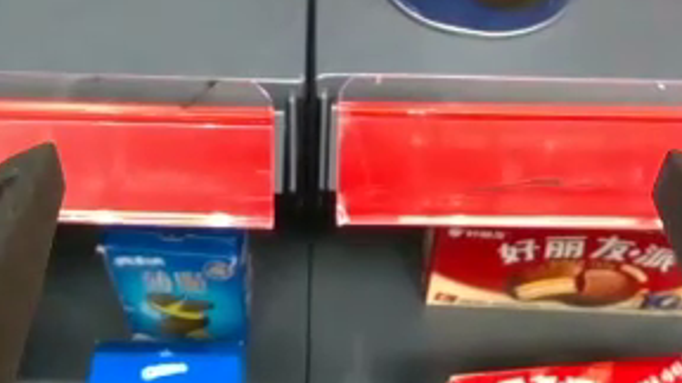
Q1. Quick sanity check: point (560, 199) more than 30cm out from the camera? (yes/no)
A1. No

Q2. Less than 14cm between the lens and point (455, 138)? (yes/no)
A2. No

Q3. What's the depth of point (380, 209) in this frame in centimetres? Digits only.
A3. 25.0

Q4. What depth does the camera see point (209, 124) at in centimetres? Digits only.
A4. 23.9

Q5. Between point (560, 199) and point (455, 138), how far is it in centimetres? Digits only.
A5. 4.0

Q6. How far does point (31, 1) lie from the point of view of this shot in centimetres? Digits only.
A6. 26.4

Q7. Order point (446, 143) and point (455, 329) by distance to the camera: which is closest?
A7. point (446, 143)

